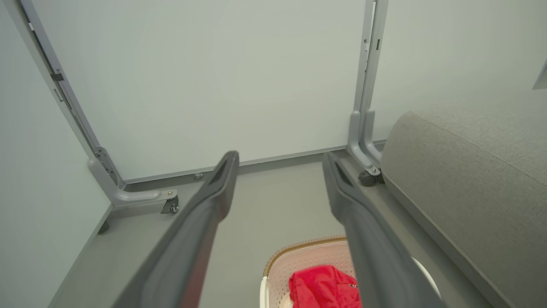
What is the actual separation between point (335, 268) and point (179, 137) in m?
0.646

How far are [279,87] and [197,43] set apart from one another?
29.5 cm

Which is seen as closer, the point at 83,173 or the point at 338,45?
the point at 83,173

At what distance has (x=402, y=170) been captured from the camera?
0.602 m

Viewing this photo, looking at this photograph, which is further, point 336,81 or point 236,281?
point 336,81

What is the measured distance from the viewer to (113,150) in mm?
736

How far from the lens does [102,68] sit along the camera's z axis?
606 millimetres

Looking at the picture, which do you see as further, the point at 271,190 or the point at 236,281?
the point at 271,190

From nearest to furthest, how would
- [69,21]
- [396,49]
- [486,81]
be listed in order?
[69,21]
[396,49]
[486,81]

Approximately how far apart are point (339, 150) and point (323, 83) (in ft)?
1.094

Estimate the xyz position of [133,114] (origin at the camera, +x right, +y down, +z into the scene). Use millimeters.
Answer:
(-466, -111, 691)

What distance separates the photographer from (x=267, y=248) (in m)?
0.617

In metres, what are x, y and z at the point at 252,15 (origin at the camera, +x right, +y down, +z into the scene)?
(-0.061, -0.395, 0.621)

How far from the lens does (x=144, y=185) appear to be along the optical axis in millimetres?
864

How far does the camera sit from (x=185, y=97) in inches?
27.46

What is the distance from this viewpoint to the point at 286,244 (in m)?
0.621

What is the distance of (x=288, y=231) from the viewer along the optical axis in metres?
0.664

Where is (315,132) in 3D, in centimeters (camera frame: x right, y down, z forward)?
(17.3, -6.3, 86.7)

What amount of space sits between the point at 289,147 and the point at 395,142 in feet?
1.278

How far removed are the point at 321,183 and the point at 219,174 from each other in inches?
30.91

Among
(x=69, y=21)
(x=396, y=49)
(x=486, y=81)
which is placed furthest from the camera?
(x=486, y=81)

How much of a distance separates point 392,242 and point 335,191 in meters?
0.028

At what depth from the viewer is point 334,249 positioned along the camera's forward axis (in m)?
0.470
